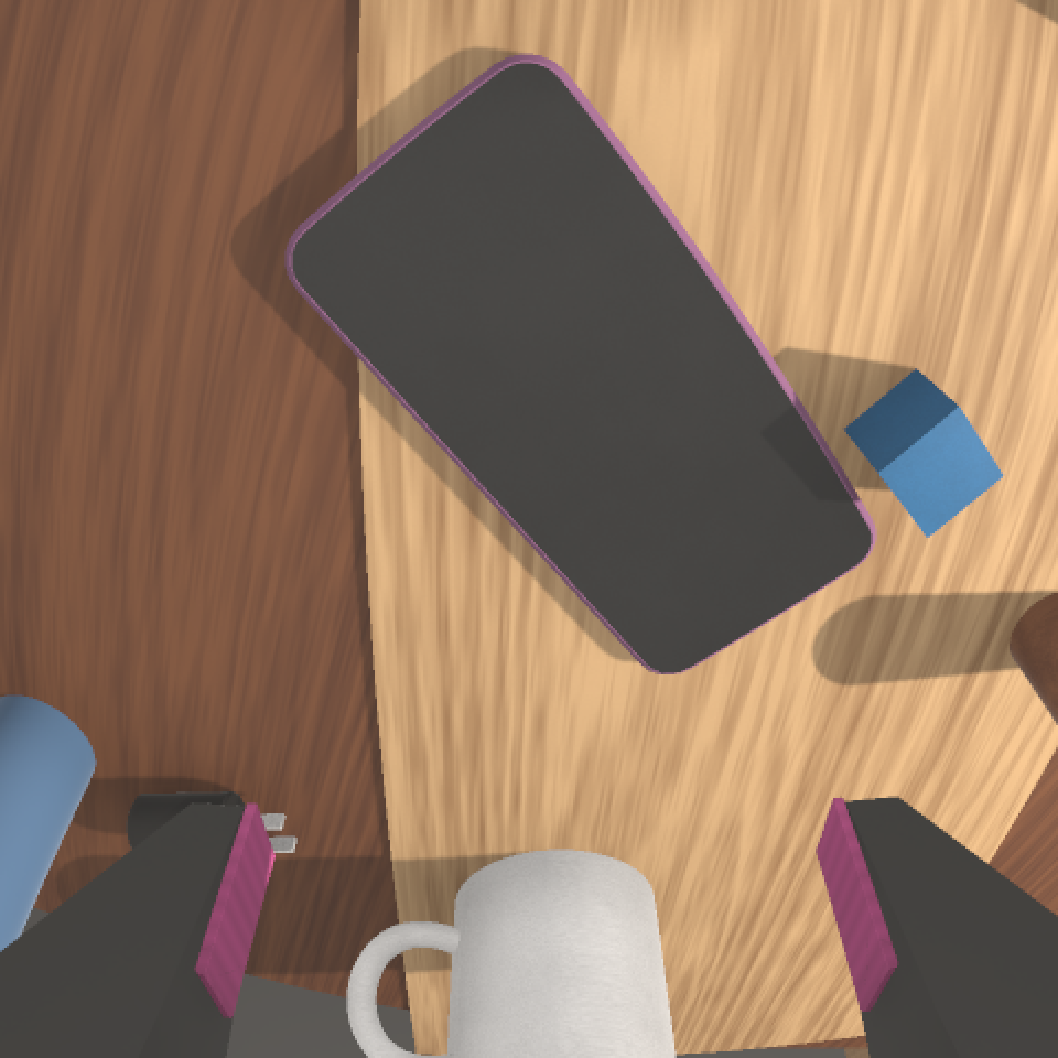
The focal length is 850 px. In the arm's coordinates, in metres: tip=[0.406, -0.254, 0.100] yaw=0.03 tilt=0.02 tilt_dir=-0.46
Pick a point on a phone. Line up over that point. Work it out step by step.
Phone: pixel (583, 366)
Spot straight below the gripper: (531, 408)
Error right in the image ~ 0.012 m
Error up in the image ~ 0.010 m
Image right, in the arm's axes = (cos(yaw), sin(yaw)) = (cos(0.03), sin(0.03)) = (1.000, 0.030)
Image up, in the arm's axes = (-sin(yaw), cos(yaw)) = (-0.030, 1.000)
Move = error right * image right + error up * image up = 0.012 * (1.000, 0.030) + 0.010 * (-0.030, 1.000) = (0.012, 0.010) m
Goal = tip + move = (0.406, -0.254) + (0.012, 0.010) = (0.418, -0.244) m
Length of the move = sqrt(0.012**2 + 0.010**2) = 0.016 m
Already lined up (within 0.02 m)? 0.016 < 0.02, so yes
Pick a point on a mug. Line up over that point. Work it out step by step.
Mug: pixel (536, 964)
Spot straight below the gripper: (531, 408)
Error right in the image ~ -0.001 m
Error up in the image ~ -0.173 m
Image right, in the arm's axes = (cos(yaw), sin(yaw)) = (cos(0.03), sin(0.03)) = (1.000, 0.030)
Image up, in the arm's axes = (-sin(yaw), cos(yaw)) = (-0.030, 1.000)
Move = error right * image right + error up * image up = -0.001 * (1.000, 0.030) + (-0.173) * (-0.030, 1.000) = (0.004, -0.173) m
Goal = tip + move = (0.406, -0.254) + (0.004, -0.173) = (0.410, -0.427) m
Length of the move = sqrt(0.004**2 + (-0.173)**2) = 0.173 m
Already lined up (within 0.02 m)? 0.173 >= 0.02, so no
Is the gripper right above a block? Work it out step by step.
Block: pixel (924, 450)
Spot straight below the gripper: (531, 408)
Error right in the image ~ 0.092 m
Error up in the image ~ -0.004 m
Image right, in the arm's axes = (cos(yaw), sin(yaw)) = (cos(0.03), sin(0.03)) = (1.000, 0.030)
Image up, in the arm's axes = (-sin(yaw), cos(yaw)) = (-0.030, 1.000)
Move = error right * image right + error up * image up = 0.092 * (1.000, 0.030) + (-0.004) * (-0.030, 1.000) = (0.092, -0.001) m
Goal = tip + move = (0.406, -0.254) + (0.092, -0.001) = (0.498, -0.255) m
Length of the move = sqrt(0.092**2 + (-0.001)**2) = 0.092 m
Lined up (within 0.02 m)? 0.092 >= 0.02, so no
